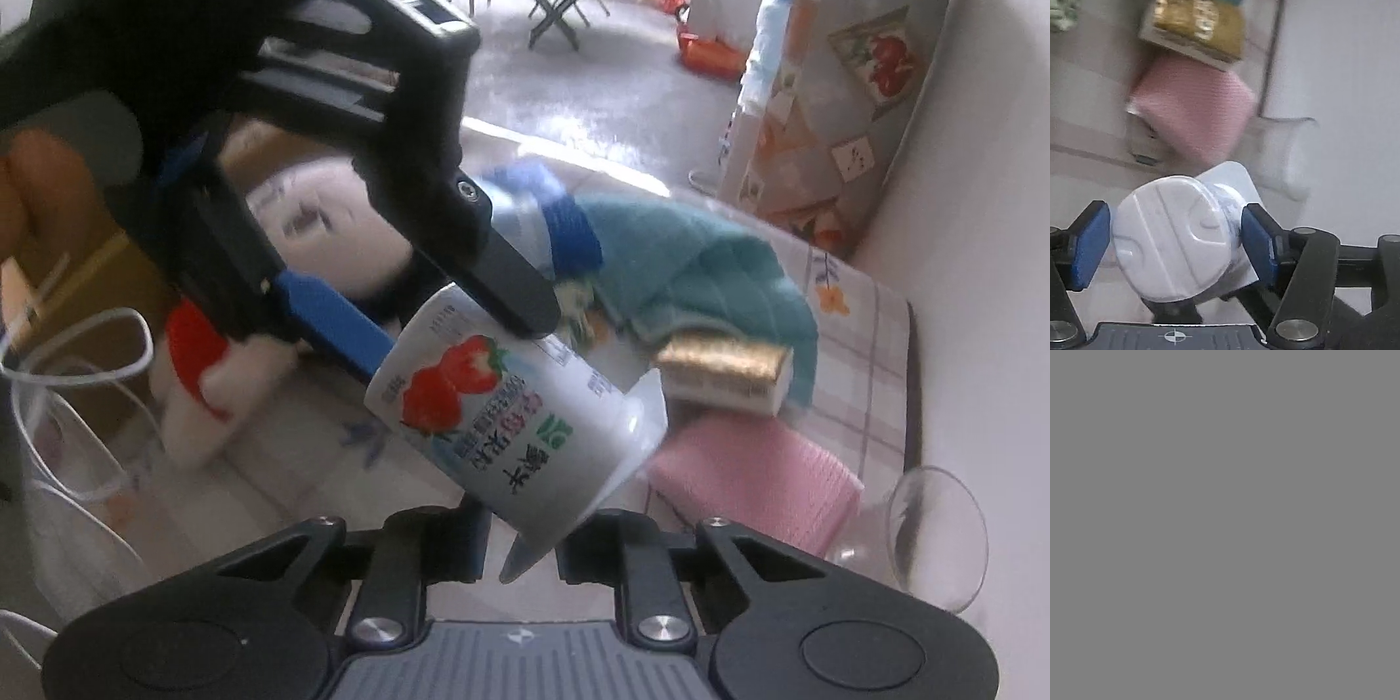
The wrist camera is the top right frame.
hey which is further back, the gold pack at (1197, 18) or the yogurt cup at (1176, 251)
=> The gold pack
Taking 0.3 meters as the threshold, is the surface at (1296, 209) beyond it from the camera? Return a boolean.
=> True
